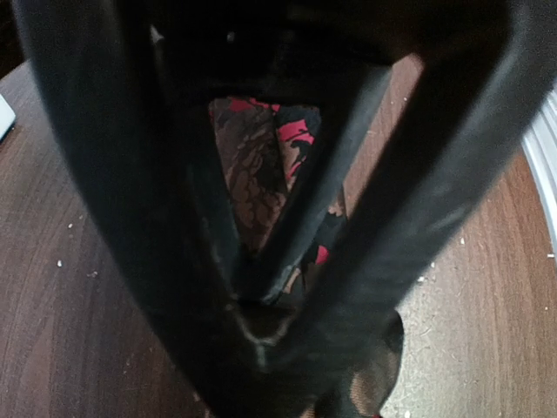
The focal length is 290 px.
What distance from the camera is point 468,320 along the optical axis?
0.362ft

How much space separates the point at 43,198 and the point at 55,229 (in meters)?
0.03

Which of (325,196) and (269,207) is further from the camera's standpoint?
(269,207)

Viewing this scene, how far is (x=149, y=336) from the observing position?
108 millimetres

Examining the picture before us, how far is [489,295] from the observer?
115 millimetres

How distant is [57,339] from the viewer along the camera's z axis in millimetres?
103

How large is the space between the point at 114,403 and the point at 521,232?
223 millimetres

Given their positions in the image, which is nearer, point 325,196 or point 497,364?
point 325,196

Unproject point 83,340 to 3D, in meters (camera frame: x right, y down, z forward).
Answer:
(-0.093, 0.056, 0.104)

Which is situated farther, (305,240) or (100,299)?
(100,299)

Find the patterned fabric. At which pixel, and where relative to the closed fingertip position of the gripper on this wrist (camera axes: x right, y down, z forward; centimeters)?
(257,165), offset (-1.4, -7.6, 3.8)

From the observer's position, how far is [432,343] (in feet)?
0.35

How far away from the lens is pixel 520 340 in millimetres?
104

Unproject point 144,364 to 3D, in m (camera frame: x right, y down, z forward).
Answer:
(-0.059, 0.061, 0.102)

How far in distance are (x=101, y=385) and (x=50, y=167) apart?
0.14 metres

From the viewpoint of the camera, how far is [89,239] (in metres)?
0.13

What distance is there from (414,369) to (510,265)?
0.08m

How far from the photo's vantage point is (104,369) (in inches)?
3.92
